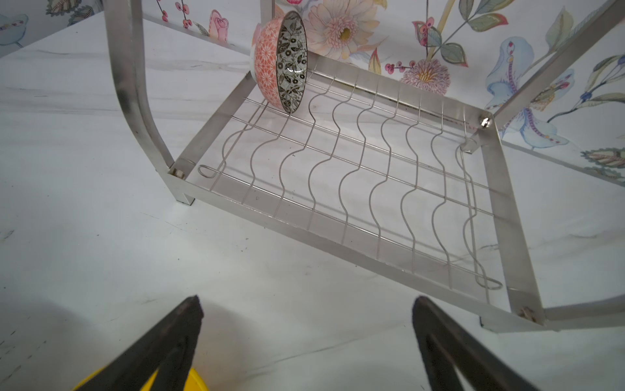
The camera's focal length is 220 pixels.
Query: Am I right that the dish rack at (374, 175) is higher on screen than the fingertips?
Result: yes
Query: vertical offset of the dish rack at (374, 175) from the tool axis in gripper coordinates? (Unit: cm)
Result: 3.9 down
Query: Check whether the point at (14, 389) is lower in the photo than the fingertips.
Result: yes
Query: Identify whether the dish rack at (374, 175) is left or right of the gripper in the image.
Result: right
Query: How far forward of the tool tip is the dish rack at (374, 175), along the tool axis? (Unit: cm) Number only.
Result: 23.0
